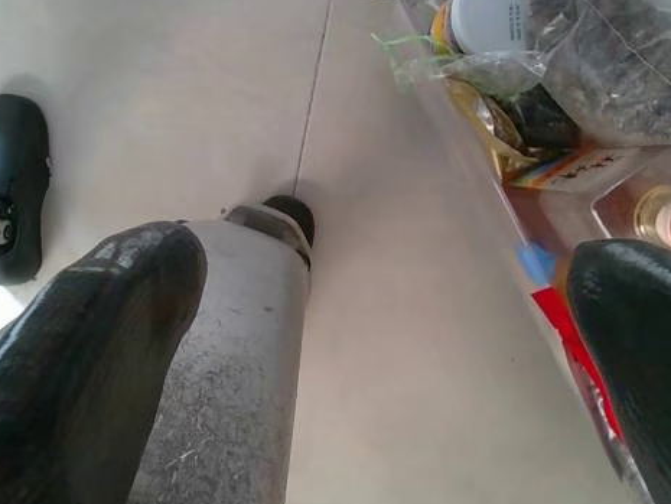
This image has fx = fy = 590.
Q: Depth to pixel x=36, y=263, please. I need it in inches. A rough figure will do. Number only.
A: 24
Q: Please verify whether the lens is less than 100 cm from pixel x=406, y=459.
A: Yep
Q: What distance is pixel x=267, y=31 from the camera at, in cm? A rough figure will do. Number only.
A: 59
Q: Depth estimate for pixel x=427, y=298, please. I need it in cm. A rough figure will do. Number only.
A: 66
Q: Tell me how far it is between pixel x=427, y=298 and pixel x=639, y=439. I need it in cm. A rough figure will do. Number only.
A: 57
